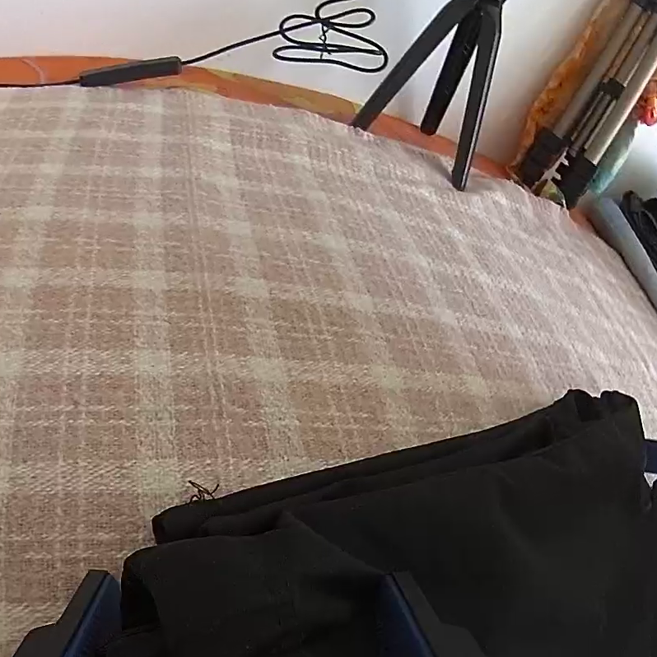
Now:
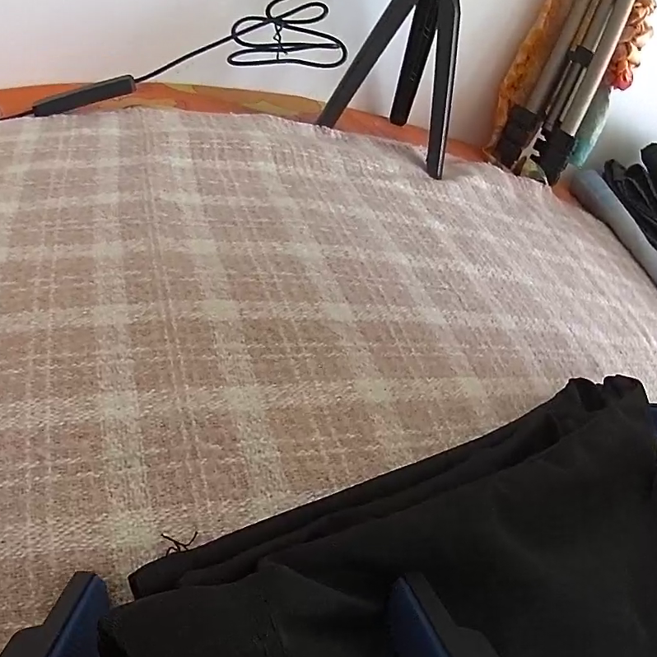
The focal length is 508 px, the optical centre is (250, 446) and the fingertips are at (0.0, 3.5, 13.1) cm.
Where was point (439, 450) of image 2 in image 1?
[442, 438]
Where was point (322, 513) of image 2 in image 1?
[334, 479]
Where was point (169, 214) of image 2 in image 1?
[208, 193]
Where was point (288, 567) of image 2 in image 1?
[304, 523]
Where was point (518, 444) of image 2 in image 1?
[514, 442]
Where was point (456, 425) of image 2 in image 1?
[459, 417]
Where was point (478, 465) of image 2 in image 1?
[478, 455]
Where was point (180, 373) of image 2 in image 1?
[212, 340]
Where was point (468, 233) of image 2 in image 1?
[485, 245]
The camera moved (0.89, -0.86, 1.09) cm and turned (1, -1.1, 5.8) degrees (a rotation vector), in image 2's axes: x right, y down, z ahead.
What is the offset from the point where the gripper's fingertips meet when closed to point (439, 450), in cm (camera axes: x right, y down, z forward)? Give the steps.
Same point in image 1: (442, 438)
Lens distortion: too large to triangulate
Estimated depth ≈ 16.6 cm
Right of the camera ≈ 6.5 cm
Down from the camera ≈ 0.1 cm
From the fingertips = (right, down, depth) - fingertips = (6.5, 0.1, 16.6) - (0.0, 3.5, 13.1) = (6.5, -3.4, 3.5) cm
Is that point where the fingertips would close? no
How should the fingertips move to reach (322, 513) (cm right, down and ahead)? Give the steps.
Same point in image 1: (334, 479)
Lens distortion: small
Corrected for the turn = (334, 479) rotated by (-1, 1.1, -5.8) degrees = (348, 479)
Parallax in y = 479 - 513 = -34 px
Pixels from centre = 479 - 446 = 33 px
Depth = (focal length * move down - pixels from centre * move ahead) / parallax = (508 * (-0.86) - 33 * 1.09) / (-34) = (-436.88 - 35.97) / (-34) = -472.85 / (-34) = 13.9 cm
Right of the camera = (x - centre x) * depth / focal length = (322 - 250) * 13.9 / 508 = 2.0 cm
Down from the camera = (y - centre y) * depth / focal length = (513 - 446) * 13.9 / 508 = 1.8 cm
From the fingertips = (right, down, depth) - fingertips = (2.0, 1.8, 13.9) - (0.0, 3.5, 13.1) = (2.0, -1.7, 0.8) cm
Is that point where the fingertips would close? maybe
